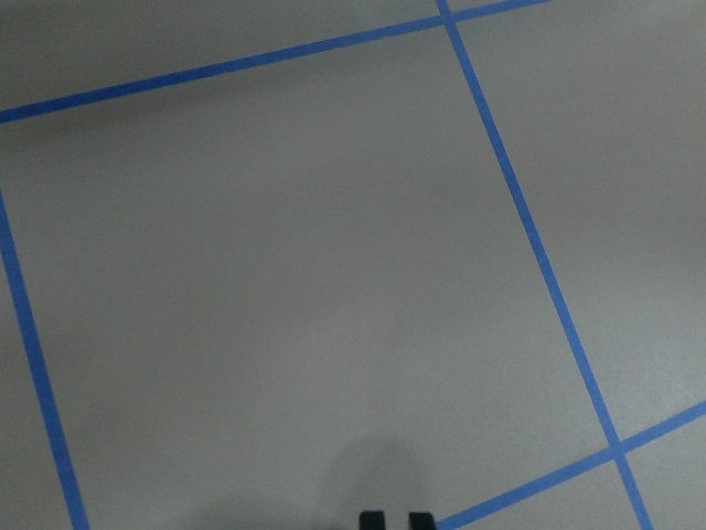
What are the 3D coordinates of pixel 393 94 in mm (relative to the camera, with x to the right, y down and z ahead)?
(34, -147, 443)

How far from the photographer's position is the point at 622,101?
0.479 meters

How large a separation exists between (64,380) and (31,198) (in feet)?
0.452

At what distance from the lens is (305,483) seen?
0.376 meters

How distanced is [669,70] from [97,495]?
61.3 centimetres

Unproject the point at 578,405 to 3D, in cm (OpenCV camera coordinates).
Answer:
(18.4, 11.7, 41.9)

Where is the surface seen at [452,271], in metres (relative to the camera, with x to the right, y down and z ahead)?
(0.082, 0.006, 0.423)

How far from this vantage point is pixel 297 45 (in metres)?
0.436

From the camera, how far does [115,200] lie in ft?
1.279

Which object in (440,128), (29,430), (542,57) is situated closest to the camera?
(29,430)

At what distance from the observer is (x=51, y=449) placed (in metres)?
0.353

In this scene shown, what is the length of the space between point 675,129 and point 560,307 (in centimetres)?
21.5

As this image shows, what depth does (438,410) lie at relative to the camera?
401 millimetres

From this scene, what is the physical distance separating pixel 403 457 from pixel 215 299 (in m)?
0.187

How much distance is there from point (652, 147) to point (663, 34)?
123 millimetres

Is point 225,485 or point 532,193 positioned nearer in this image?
point 225,485

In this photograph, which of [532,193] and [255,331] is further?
[532,193]

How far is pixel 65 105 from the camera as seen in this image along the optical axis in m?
0.397

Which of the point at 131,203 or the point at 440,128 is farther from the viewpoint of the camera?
the point at 440,128

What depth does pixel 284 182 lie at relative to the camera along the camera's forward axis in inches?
16.27

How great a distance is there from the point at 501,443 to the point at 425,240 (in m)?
0.173

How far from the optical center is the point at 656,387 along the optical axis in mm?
433

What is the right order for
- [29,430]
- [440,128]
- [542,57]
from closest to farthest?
[29,430] → [440,128] → [542,57]
